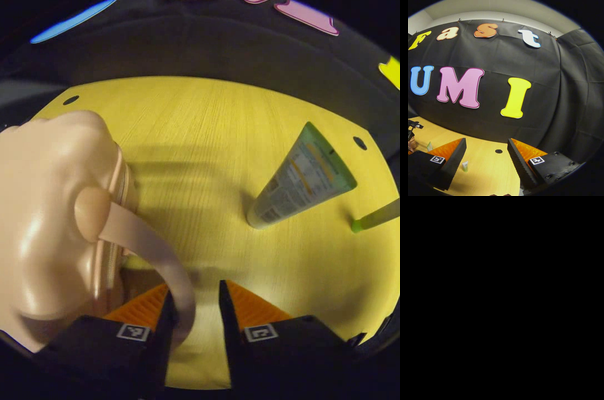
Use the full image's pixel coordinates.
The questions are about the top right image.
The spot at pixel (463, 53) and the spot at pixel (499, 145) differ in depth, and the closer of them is the spot at pixel (463, 53).
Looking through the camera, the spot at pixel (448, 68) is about five hundred eleven millimetres away.
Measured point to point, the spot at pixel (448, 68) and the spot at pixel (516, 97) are five hundred fifty-nine millimetres apart.
